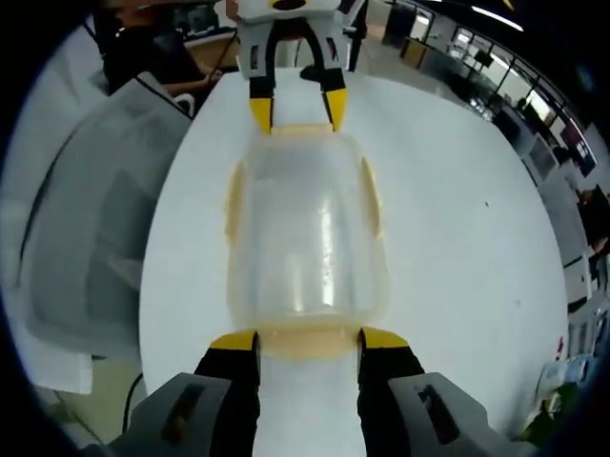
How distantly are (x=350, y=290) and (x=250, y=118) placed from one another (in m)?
0.338

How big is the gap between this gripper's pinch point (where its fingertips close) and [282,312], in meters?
0.052

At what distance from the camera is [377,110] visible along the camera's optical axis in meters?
0.371

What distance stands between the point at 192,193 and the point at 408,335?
33.2 centimetres

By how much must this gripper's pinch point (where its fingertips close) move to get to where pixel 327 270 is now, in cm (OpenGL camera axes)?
(0.6, 2.2, -5.5)

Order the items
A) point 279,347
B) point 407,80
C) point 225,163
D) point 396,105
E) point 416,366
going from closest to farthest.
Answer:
point 416,366, point 279,347, point 225,163, point 396,105, point 407,80

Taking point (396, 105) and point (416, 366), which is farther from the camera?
point (396, 105)

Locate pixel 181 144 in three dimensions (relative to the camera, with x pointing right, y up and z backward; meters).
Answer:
(-0.230, 0.164, -0.289)

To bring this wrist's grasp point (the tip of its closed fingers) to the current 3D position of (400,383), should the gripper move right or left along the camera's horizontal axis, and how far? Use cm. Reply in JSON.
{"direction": "right", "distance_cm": 2.2}

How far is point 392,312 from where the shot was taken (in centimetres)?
20.1

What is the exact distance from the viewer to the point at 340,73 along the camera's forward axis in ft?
0.473

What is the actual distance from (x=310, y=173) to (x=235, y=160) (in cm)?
13.2

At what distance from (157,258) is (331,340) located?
0.228 metres

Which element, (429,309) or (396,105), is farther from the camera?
(396,105)

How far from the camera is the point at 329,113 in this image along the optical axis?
175mm

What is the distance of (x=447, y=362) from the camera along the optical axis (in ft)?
0.571

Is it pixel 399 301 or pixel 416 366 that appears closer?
pixel 416 366

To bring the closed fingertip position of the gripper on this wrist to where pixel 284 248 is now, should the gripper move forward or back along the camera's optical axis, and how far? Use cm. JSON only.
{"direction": "forward", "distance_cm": 6.2}

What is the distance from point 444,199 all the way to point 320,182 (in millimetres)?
224

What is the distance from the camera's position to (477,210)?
281 millimetres

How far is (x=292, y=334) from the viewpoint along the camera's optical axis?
0.364 ft

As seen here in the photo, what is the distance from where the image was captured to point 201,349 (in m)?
0.169

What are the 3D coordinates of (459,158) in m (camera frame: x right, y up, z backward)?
(0.347, 0.173, -0.342)

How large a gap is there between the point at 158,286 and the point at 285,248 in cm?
16.7

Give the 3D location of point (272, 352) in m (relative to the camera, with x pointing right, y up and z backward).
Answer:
(-0.022, -0.074, -0.109)

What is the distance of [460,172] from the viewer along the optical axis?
1.046 feet

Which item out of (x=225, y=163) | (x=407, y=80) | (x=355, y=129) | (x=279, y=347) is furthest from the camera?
(x=407, y=80)
